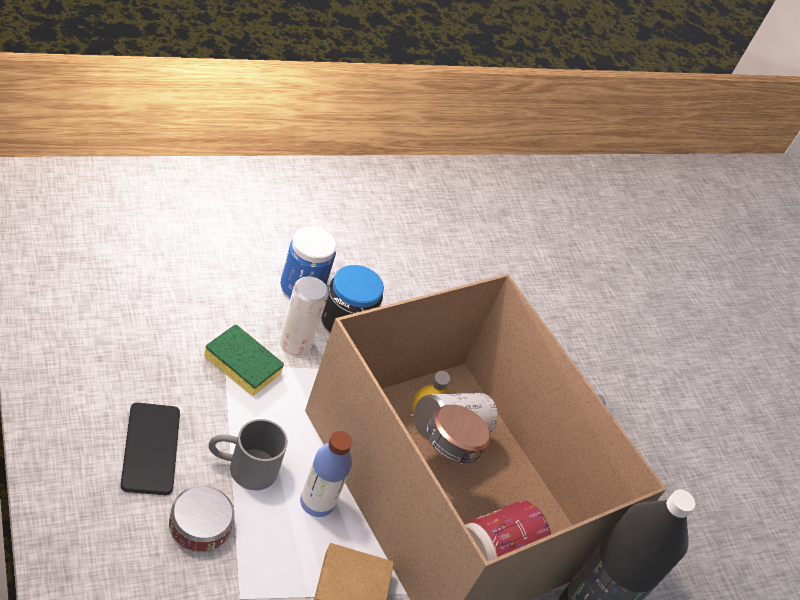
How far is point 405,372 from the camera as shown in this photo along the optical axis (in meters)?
1.700

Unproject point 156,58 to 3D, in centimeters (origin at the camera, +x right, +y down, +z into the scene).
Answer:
(-40.2, -39.9, 178.1)

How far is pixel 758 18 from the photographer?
451.1 centimetres

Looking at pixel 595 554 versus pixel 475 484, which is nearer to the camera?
pixel 595 554

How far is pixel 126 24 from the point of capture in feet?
11.112

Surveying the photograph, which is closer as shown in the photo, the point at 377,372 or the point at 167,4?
the point at 377,372

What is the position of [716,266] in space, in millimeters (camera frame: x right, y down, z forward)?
(624, -66, 2128)

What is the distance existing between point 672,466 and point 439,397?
46.4 cm

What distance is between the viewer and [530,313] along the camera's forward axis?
5.241ft

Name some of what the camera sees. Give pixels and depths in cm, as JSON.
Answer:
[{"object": "can", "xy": [201, 518], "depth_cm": 143.8}]

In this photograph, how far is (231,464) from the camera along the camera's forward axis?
1.527 m

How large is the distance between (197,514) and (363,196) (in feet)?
2.491

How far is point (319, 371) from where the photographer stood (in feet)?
5.128

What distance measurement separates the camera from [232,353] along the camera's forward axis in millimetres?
1642

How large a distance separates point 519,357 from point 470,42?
2401 mm

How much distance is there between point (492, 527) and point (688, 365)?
0.623m

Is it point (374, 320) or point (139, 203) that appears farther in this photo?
point (139, 203)

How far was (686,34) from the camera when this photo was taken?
4265 mm
